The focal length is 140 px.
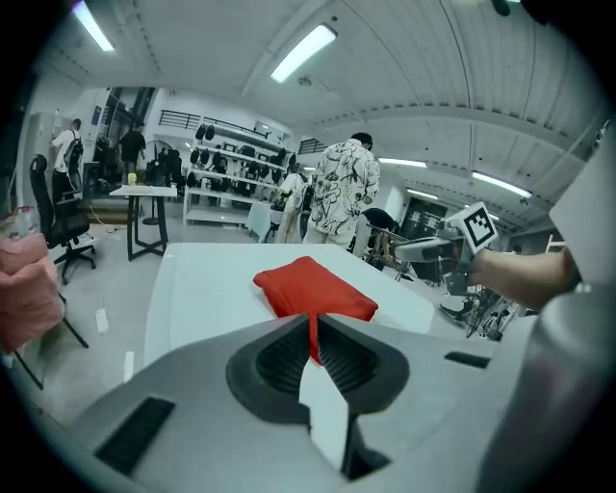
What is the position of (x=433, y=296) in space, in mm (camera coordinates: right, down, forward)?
(2536, 1099, 2382)

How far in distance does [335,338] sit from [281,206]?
2.264m

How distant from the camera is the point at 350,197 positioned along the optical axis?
1009mm

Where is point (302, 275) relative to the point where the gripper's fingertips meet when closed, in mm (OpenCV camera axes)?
(-28, 26, 238)

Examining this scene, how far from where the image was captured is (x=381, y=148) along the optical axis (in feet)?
10.933

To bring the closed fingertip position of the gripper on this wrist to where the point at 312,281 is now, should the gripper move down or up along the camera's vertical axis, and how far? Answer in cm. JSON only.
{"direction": "down", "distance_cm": 3.8}

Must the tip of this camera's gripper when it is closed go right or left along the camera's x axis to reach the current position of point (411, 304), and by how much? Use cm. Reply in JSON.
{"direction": "right", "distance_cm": 35.0}

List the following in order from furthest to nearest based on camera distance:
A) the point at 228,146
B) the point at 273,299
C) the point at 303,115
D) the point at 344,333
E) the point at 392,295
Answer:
the point at 303,115, the point at 228,146, the point at 392,295, the point at 273,299, the point at 344,333

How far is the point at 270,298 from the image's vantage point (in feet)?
0.886

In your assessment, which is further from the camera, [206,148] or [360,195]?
[206,148]

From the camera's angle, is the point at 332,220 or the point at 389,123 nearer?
the point at 332,220

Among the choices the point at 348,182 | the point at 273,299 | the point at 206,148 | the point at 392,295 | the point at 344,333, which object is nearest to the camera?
the point at 344,333

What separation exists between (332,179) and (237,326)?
3.378ft

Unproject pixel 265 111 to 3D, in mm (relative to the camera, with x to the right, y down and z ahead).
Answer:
(-1104, -3188, 2701)

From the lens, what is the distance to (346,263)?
64.7 cm

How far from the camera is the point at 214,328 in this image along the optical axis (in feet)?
0.641

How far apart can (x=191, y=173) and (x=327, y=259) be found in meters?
2.736

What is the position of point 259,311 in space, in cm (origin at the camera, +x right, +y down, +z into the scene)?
(-10.3, 13.7, 26.6)

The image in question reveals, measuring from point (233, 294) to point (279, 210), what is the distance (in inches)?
81.56

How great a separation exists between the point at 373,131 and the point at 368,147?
2.497 meters

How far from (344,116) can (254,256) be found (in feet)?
11.594

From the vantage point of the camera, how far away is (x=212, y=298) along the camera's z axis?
0.251 m

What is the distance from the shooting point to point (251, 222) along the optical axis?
2.400 metres

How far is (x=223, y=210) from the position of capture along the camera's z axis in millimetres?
3153

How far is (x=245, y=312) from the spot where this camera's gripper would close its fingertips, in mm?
213

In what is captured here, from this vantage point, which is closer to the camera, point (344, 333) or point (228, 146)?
point (344, 333)

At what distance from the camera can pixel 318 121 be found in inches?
118.34
